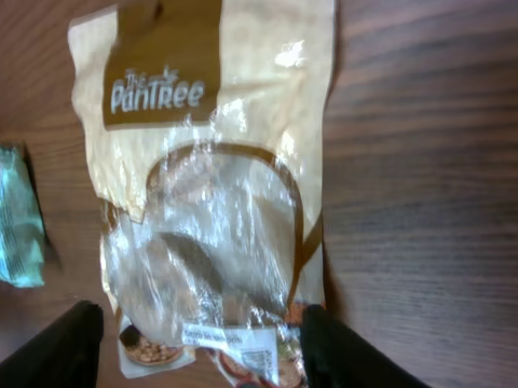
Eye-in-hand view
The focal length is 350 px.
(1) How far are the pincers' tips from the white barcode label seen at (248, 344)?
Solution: 8.5 centimetres.
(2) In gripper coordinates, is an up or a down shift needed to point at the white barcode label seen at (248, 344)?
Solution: Down.
